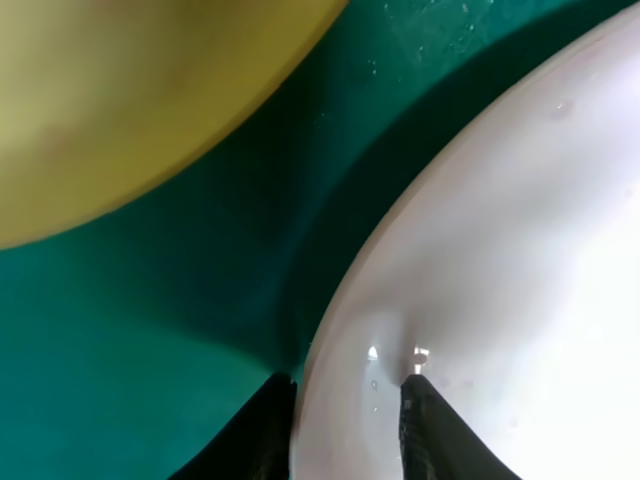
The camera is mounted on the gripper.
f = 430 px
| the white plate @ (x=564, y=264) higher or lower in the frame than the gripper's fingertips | higher |
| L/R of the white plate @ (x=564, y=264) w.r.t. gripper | right |
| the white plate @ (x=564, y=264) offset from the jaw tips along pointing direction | 1.1 cm |
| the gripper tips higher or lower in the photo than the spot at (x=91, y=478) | higher |
